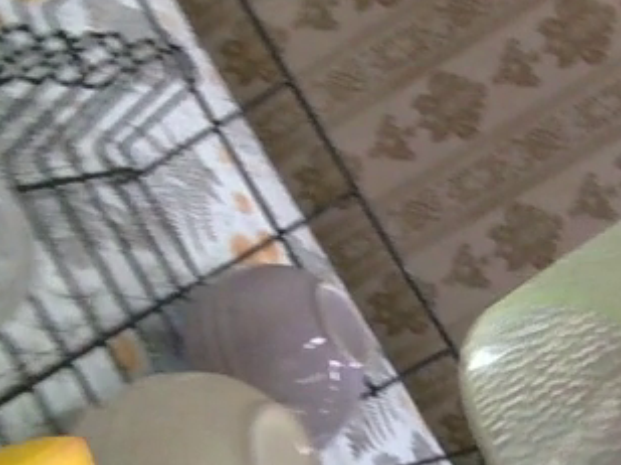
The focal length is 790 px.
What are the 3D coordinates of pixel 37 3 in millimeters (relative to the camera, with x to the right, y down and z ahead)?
(-171, -145, 516)

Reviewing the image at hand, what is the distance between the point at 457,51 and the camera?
0.697 m

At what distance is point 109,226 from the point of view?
0.464m

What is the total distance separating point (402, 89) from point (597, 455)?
0.567 metres

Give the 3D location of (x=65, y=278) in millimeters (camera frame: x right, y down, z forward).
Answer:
(-119, 22, 411)

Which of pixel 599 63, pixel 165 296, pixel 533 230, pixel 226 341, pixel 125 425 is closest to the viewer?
pixel 125 425

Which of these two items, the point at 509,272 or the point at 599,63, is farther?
the point at 509,272

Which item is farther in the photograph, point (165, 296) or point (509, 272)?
point (509, 272)

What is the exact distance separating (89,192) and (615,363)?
346mm

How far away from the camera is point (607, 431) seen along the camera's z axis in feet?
0.605

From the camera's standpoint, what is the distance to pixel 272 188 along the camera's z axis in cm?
68.5

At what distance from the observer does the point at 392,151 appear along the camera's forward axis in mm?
734

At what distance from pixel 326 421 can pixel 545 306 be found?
0.268 meters

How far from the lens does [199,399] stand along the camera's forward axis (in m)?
0.314

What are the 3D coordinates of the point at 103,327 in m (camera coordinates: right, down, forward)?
(-0.102, 0.047, 0.417)

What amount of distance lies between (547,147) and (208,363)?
41.8cm

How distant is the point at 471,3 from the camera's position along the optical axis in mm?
684

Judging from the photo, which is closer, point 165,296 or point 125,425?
point 125,425

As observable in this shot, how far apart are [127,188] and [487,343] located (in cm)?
36.3

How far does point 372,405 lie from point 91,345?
0.977 feet

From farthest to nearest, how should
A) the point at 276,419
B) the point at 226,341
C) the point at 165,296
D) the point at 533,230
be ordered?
1. the point at 533,230
2. the point at 165,296
3. the point at 226,341
4. the point at 276,419

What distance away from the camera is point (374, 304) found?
0.770 metres

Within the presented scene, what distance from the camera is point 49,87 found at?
481mm
